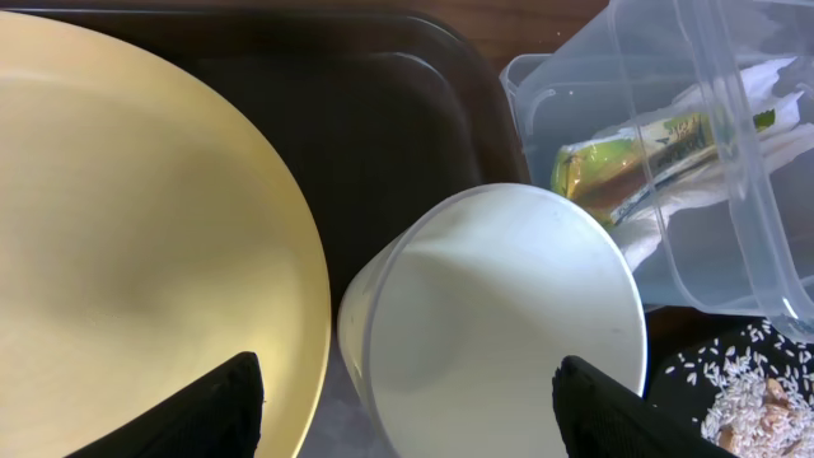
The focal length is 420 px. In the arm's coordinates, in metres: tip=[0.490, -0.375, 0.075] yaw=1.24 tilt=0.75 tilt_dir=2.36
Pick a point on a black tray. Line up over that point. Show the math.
Black tray: pixel (369, 93)
Spot straight below the gripper: (338, 350)
Error right in the picture ≈ 0.009 m
Error up in the picture ≈ 0.110 m
Picture right, in the arm's axes = (cos(yaw), sin(yaw)) = (cos(1.24), sin(1.24)) = (0.325, 0.946)
Picture up, in the arm's axes = (-sin(yaw), cos(yaw)) = (-0.946, 0.325)
Move = error right × picture right + error up × picture up = 0.009 × (0.325, 0.946) + 0.110 × (-0.946, 0.325) = (-0.101, 0.044) m
New position = tip + move = (0.490, -0.375) + (-0.101, 0.044) = (0.389, -0.331) m
Length of the move = √((-0.101)² + 0.044²) = 0.110 m
Lined up before the move (within 0.02 m)? 0.110 ≥ 0.02, so no
